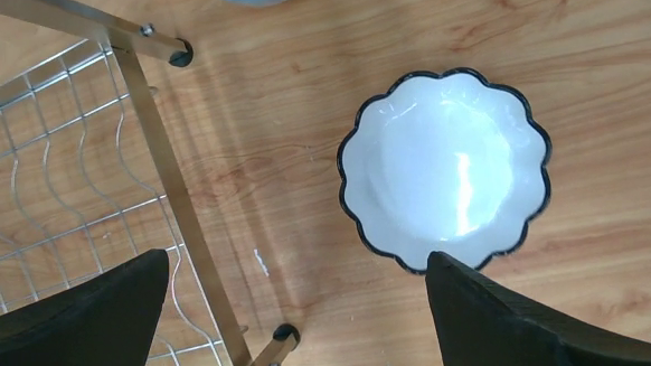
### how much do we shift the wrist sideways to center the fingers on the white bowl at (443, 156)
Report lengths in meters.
Maybe 0.10 m right.

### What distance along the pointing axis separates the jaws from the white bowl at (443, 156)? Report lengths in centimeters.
Looks like 16 cm.

